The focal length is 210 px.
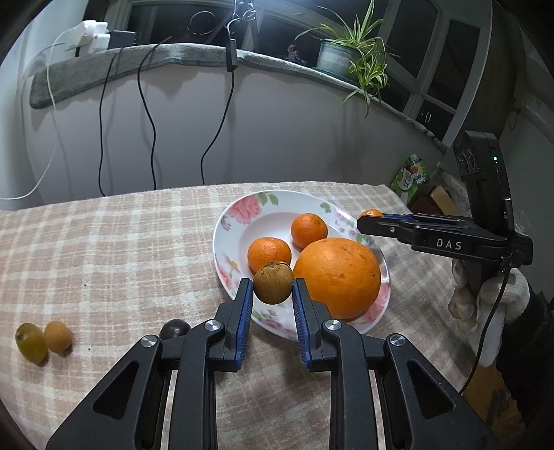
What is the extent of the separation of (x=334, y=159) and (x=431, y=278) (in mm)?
440

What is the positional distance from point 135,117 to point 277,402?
46.3 cm

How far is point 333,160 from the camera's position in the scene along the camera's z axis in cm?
59.1

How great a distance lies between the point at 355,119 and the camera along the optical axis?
1.646 ft

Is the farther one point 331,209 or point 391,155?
point 391,155

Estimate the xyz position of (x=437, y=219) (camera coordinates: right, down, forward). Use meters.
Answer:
(0.176, -0.012, 0.177)

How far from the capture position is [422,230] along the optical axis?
0.131 metres

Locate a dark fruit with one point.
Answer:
(174,328)

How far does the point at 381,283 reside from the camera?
0.620 feet

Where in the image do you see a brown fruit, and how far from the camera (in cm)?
(273,282), 11.7 cm

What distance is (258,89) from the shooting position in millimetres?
363

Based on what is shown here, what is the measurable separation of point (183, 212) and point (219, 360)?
0.654ft

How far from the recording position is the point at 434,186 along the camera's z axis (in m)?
0.675

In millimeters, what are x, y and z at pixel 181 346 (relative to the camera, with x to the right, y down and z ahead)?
(-36, 46, 69)

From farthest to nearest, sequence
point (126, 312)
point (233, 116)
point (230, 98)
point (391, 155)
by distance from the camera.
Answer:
point (391, 155) → point (233, 116) → point (230, 98) → point (126, 312)

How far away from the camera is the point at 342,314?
0.144 metres

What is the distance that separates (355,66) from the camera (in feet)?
1.051

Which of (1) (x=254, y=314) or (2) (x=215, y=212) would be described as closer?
(1) (x=254, y=314)

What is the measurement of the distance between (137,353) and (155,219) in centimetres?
18.4
